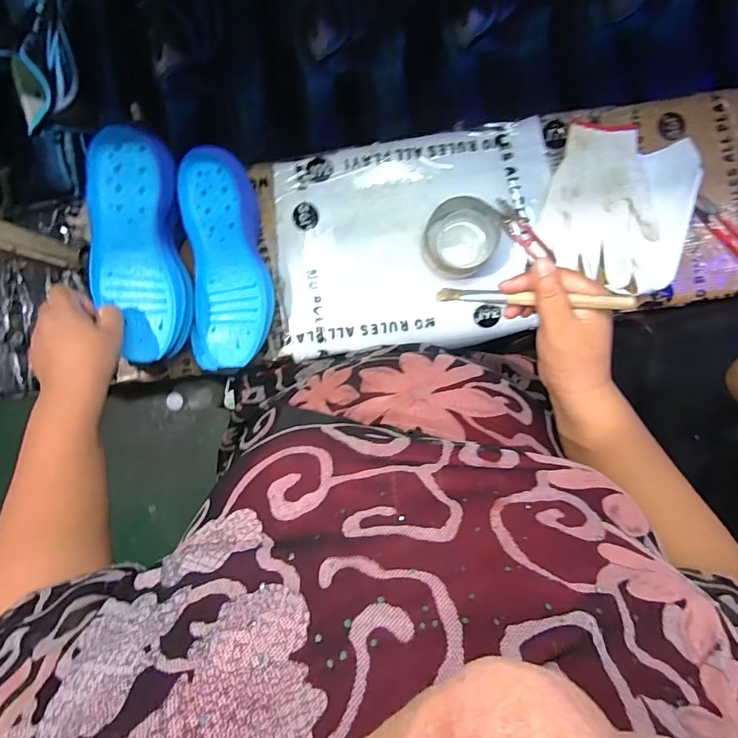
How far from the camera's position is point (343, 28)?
55.4cm

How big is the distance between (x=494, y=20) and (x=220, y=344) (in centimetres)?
52.5

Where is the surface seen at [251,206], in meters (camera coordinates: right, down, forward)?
(-0.134, -0.184, 0.505)

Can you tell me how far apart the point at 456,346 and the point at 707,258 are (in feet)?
1.090

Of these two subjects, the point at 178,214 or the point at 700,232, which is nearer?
the point at 178,214

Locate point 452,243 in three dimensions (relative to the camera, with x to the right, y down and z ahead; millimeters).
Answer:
(100, -150, 530)

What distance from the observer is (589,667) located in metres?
0.201

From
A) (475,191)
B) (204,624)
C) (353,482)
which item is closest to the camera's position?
(204,624)

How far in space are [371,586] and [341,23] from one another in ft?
2.076

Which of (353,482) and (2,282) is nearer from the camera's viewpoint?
(353,482)

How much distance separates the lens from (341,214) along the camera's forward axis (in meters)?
0.548

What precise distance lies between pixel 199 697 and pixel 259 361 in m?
0.427

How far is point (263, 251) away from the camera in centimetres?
55.5

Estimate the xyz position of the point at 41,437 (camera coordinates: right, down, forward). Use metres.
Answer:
(-0.284, 0.060, 0.386)

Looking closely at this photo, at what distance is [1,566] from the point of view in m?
0.352

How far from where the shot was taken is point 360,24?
560 mm

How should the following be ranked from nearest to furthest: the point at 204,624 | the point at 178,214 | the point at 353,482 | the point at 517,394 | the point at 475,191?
the point at 204,624
the point at 353,482
the point at 517,394
the point at 178,214
the point at 475,191

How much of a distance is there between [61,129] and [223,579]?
0.655 metres

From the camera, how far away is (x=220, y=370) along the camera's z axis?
526 millimetres

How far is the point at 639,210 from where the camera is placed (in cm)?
52.8

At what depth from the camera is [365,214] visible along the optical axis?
0.549 meters

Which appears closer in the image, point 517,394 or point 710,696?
point 710,696

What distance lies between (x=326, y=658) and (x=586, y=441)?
27.8 cm
